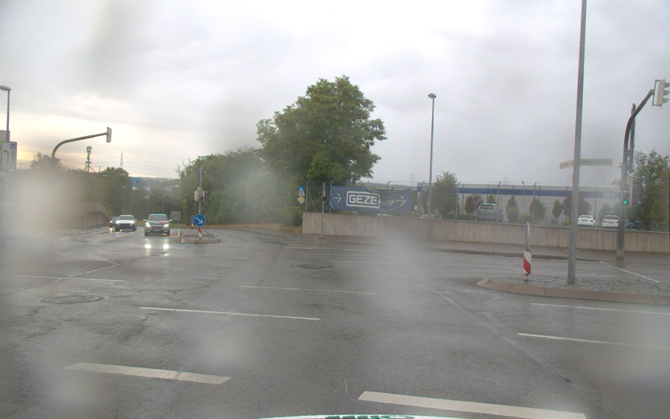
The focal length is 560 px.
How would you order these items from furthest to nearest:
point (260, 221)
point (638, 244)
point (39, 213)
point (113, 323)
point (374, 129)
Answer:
point (260, 221), point (39, 213), point (374, 129), point (638, 244), point (113, 323)

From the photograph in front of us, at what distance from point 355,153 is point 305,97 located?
6.45 m

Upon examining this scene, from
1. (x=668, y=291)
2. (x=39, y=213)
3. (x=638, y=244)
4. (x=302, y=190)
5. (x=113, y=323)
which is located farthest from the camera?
(x=39, y=213)

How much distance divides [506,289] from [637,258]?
1468 cm

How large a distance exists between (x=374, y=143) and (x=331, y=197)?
8.48 m

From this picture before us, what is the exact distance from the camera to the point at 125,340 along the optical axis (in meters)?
6.84

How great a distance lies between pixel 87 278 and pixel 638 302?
1181 cm

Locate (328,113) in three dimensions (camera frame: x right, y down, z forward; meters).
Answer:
(-0.88, -6.34, 40.64)

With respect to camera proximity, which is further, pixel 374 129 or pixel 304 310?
pixel 374 129

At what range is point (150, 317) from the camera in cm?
826

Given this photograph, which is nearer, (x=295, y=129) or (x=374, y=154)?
(x=374, y=154)

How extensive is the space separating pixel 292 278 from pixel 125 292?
13.2 ft

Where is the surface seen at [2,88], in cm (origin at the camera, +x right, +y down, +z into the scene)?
(-1873, -622, 3124)

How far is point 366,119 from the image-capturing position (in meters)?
44.1

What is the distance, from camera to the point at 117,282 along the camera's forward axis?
12532 mm

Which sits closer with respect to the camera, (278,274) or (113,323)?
(113,323)

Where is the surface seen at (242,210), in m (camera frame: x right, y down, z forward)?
(-12.64, 0.53, 72.64)

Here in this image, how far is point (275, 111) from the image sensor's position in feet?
167

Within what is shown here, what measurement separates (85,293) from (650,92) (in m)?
19.6

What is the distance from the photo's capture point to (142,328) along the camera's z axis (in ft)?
24.5

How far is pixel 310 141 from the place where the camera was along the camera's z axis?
46386 mm

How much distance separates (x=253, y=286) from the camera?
12.1m

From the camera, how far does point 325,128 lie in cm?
4191
